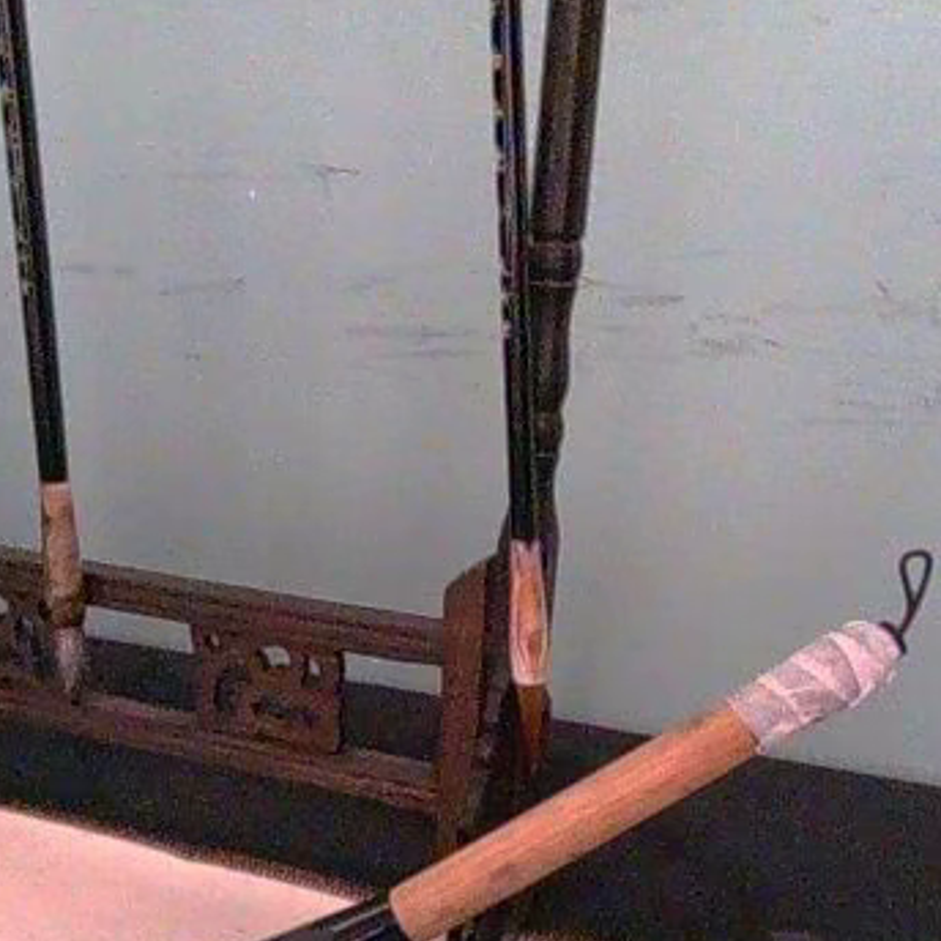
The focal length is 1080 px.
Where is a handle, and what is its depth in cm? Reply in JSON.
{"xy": [846, 666], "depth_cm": 21.2}
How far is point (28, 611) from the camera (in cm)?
32.9
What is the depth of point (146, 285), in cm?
46.5
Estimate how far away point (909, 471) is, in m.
0.402
